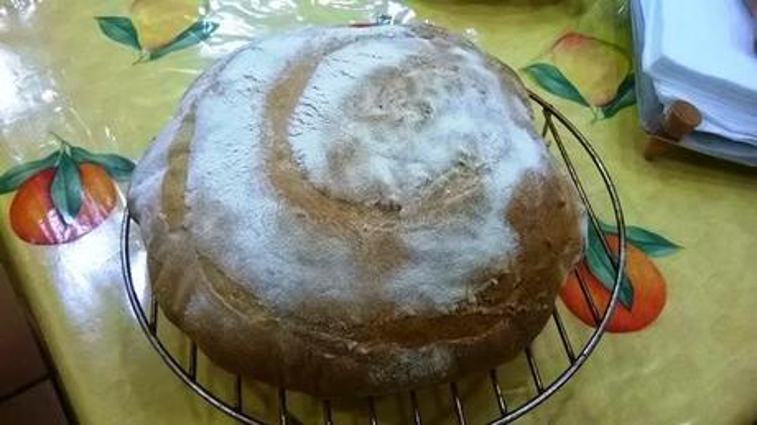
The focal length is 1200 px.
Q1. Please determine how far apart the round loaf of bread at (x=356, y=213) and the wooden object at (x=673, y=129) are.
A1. approximately 0.283 m

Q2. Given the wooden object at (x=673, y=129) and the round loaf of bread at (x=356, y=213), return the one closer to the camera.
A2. the round loaf of bread

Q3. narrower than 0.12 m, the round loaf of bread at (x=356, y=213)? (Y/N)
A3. N

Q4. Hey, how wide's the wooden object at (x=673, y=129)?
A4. approximately 0.018 m

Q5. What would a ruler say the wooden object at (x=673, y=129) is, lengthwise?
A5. approximately 0.048 m

